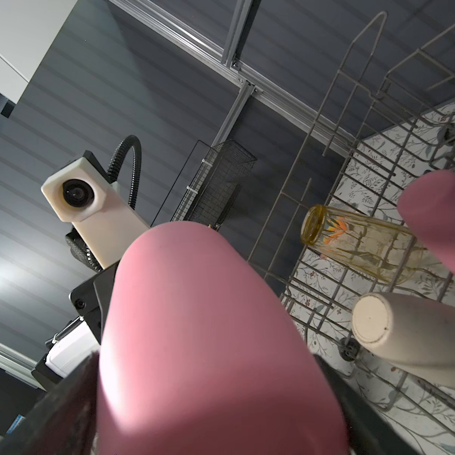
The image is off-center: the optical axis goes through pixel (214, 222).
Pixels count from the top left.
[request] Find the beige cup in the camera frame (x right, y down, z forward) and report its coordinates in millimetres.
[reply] (193, 94, 231)
